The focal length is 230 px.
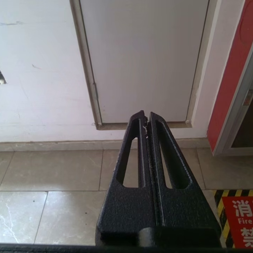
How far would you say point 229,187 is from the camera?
49.61 inches

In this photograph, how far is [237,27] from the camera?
2.991ft

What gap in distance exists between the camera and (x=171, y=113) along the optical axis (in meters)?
1.31

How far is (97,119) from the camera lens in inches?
52.99

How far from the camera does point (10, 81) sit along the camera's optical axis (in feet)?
3.71

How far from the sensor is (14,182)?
4.437 feet

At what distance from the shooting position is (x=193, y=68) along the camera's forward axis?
3.613ft

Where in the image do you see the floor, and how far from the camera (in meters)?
[6,211], 1.239 meters

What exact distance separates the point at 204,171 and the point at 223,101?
0.46 m

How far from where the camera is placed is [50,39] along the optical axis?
97.5cm

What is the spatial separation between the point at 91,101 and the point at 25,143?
22.58 inches

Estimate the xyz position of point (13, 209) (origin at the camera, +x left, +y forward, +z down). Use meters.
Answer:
(0.624, 1.243, 0.458)

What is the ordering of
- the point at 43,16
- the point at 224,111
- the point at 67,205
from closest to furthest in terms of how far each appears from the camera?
the point at 43,16 < the point at 224,111 < the point at 67,205

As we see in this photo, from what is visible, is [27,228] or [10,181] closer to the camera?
[27,228]

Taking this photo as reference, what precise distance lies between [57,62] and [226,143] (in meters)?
0.92

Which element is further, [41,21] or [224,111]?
[224,111]

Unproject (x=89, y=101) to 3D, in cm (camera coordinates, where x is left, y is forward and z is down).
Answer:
(19.6, 121.1, -13.5)

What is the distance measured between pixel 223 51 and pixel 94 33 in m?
0.57
